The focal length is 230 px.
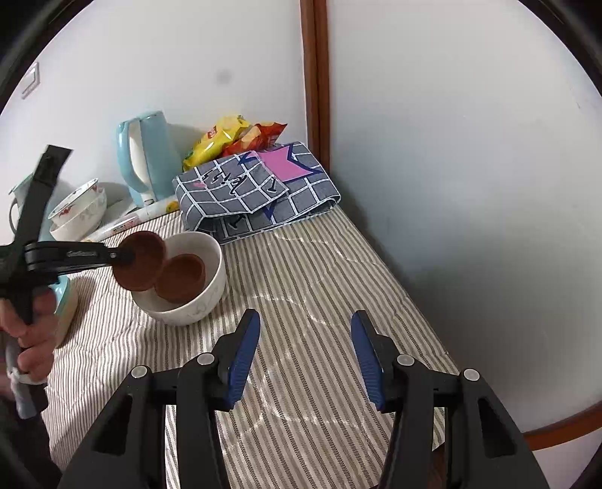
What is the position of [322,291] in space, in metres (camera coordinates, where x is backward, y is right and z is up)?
(-0.279, 0.021, -0.042)

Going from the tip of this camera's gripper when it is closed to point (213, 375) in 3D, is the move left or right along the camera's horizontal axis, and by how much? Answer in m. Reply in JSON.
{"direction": "left", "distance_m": 0.035}

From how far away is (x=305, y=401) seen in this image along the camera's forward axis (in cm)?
18.9

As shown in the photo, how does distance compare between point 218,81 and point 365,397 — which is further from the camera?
point 218,81

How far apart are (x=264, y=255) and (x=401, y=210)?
0.269 metres

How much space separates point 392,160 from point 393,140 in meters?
0.038

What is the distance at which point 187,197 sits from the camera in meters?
0.327

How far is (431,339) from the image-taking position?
0.226 metres

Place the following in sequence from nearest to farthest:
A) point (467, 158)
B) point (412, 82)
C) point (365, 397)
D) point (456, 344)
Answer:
point (365, 397)
point (467, 158)
point (412, 82)
point (456, 344)

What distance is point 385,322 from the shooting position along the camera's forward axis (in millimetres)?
245

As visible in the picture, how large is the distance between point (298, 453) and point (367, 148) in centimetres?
52.0

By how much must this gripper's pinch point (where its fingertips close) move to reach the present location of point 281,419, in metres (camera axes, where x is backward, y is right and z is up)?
(-0.048, -0.023, -0.115)

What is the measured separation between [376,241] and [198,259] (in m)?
0.405

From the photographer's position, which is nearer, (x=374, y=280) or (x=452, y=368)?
(x=452, y=368)

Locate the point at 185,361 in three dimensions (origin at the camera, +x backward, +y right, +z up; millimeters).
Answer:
(-212, -132, -116)

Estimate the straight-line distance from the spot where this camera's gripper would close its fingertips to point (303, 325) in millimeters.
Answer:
125

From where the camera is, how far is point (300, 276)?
29.5 cm

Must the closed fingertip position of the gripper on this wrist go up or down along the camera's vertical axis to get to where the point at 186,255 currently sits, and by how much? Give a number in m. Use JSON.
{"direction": "up", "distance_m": 0.038}

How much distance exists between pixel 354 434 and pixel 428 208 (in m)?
0.338

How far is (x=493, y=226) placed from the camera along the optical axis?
0.727 feet

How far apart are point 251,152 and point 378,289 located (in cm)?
32.2

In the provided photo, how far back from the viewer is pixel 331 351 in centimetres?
22.5

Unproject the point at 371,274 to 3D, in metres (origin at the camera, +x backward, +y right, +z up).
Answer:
(-0.295, 0.087, -0.024)

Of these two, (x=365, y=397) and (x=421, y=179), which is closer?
(x=365, y=397)

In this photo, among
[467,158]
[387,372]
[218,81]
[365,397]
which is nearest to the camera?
[387,372]

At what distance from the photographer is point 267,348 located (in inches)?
8.99

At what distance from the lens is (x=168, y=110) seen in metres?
0.417
